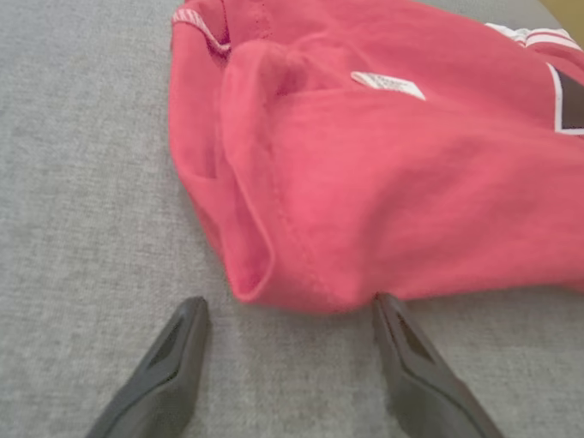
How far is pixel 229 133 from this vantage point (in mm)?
106

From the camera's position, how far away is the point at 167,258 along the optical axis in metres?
0.106

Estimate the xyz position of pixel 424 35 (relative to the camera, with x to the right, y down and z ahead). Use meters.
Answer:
(0.055, -0.076, 0.184)

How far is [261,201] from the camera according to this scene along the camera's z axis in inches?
3.86

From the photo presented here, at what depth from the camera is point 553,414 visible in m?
0.102

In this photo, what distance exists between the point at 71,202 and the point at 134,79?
6.5 cm

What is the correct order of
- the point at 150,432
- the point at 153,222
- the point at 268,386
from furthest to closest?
the point at 153,222, the point at 268,386, the point at 150,432

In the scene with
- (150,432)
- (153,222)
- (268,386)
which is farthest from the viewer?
(153,222)

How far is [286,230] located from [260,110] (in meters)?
0.035

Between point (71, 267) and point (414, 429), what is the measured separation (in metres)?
0.085

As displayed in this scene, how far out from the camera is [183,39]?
14.6 cm

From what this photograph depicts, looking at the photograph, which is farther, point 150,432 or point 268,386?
point 268,386

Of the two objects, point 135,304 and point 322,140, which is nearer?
point 135,304

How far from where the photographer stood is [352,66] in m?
0.165

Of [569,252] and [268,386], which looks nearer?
[268,386]

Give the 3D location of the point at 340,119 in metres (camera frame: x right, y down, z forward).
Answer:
(0.014, -0.028, 0.123)

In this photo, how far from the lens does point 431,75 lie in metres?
0.180

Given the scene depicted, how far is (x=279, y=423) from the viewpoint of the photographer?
85mm

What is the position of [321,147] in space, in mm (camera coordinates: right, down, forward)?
(8, -19, 116)

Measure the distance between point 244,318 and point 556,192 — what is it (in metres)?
0.094

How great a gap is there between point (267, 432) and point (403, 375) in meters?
0.031

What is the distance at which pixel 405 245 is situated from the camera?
4.26 inches

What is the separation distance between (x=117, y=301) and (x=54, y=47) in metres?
0.115
